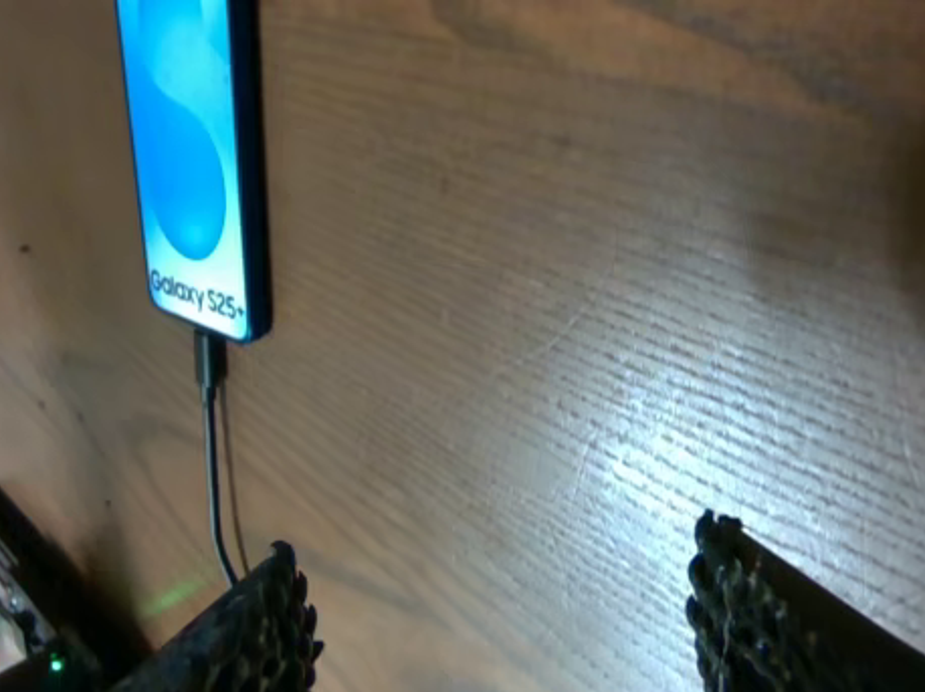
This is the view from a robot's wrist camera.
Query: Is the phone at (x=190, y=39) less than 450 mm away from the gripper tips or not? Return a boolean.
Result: true
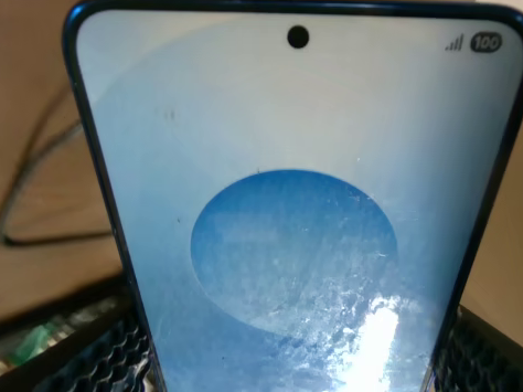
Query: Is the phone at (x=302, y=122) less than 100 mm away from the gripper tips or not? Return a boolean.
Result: true
